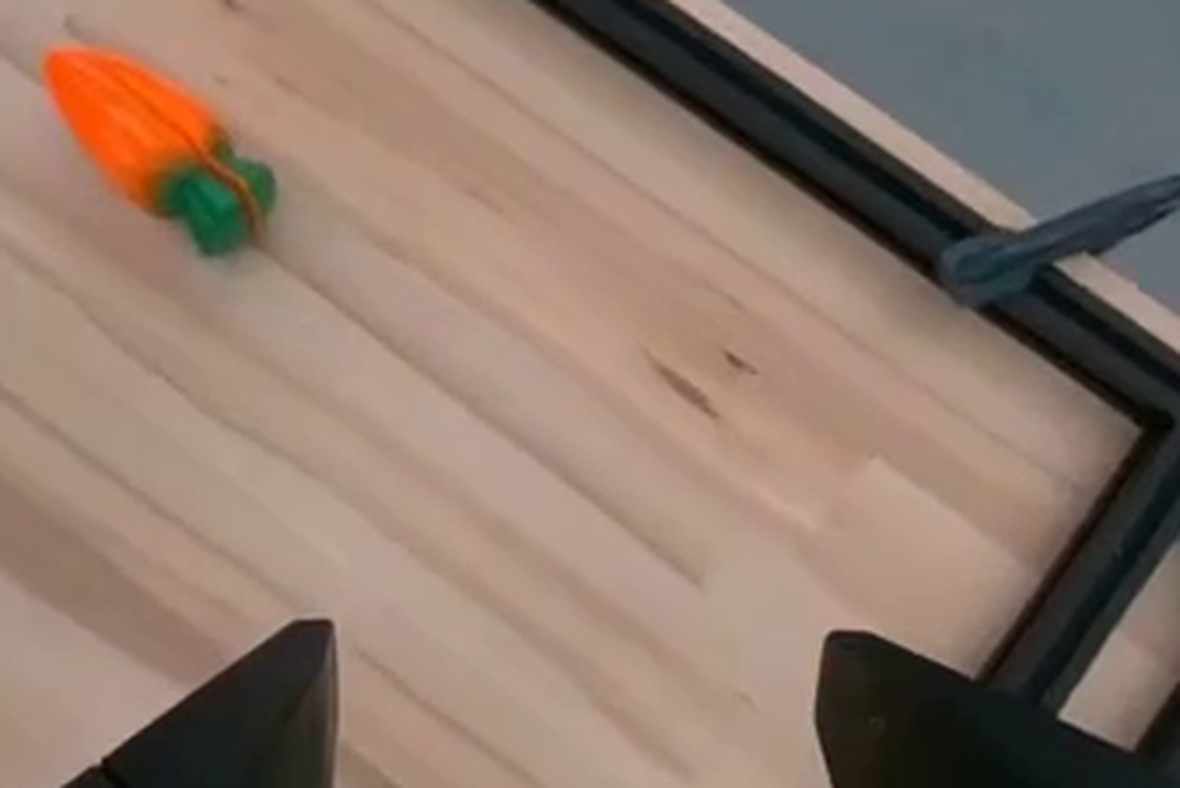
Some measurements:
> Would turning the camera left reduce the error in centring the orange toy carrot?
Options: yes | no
yes
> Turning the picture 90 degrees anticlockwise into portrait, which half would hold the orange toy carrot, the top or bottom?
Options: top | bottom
bottom
